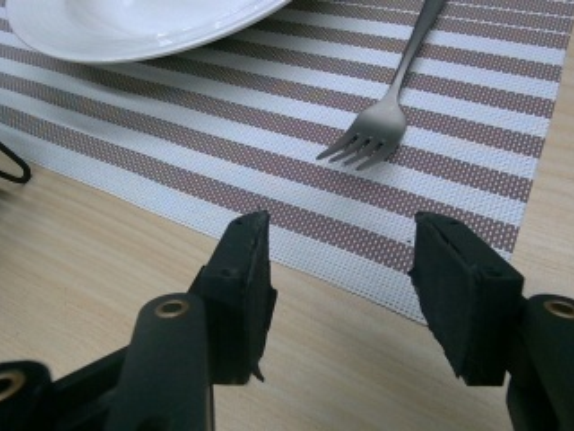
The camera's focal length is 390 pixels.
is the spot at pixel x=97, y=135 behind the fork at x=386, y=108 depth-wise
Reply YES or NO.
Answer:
YES
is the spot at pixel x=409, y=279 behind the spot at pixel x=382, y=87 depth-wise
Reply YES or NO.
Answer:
NO
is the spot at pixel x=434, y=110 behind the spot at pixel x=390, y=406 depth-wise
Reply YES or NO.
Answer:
YES
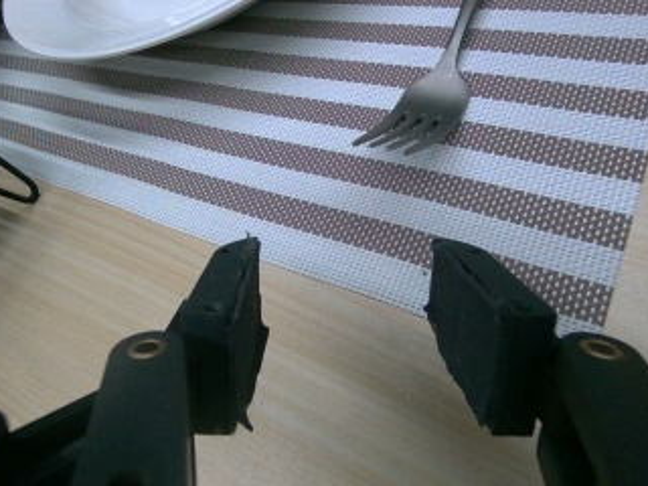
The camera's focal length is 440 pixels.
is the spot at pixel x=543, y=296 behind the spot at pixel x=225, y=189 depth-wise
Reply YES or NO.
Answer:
NO
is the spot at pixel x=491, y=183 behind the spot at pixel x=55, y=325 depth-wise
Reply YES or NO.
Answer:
NO
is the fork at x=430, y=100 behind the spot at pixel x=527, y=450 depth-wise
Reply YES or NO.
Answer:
YES
